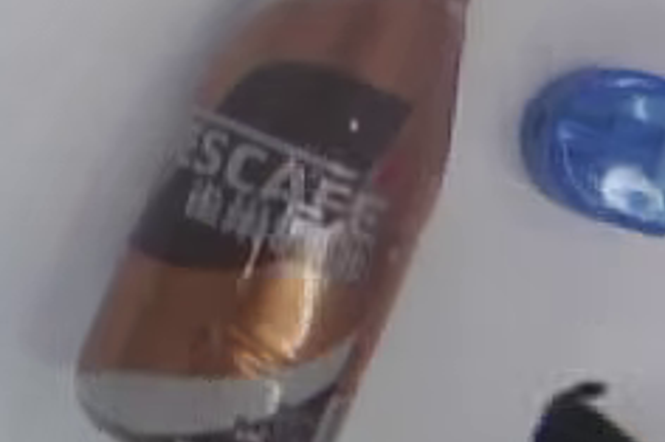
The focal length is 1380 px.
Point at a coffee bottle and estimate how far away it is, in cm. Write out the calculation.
Location: (297, 204)
Endpoints: (213, 51), (449, 152)
Span in pixels = sqrt((449 - 213)**2 + (152 - 51)**2) = 257 px
True span ~ 5.3 cm
Distance from the camera = focal length * true span / span in pixels = 1380 * 5.3 / 257 = 28.5 cm
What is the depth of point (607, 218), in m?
0.32
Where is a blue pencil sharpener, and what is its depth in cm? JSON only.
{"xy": [621, 147], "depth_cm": 31.5}
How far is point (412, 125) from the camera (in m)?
0.28
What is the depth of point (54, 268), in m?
0.32
